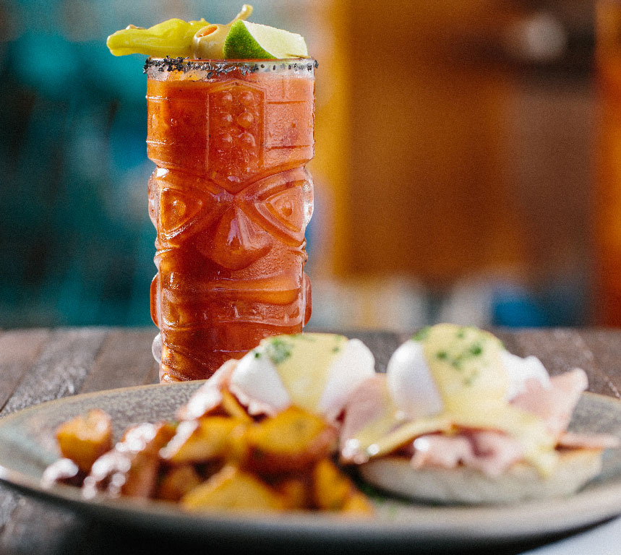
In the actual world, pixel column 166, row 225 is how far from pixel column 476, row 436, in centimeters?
~26.4 cm
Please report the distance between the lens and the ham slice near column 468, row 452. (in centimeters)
Somewhere near 48.0 cm.
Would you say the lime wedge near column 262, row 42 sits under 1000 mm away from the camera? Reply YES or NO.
YES.
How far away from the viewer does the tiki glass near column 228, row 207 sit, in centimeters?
68.2 cm from the camera.
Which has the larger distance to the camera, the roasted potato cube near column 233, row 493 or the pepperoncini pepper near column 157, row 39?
The pepperoncini pepper is the farther one.
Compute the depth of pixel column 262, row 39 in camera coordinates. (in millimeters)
It's roughly 654 mm from the lens.
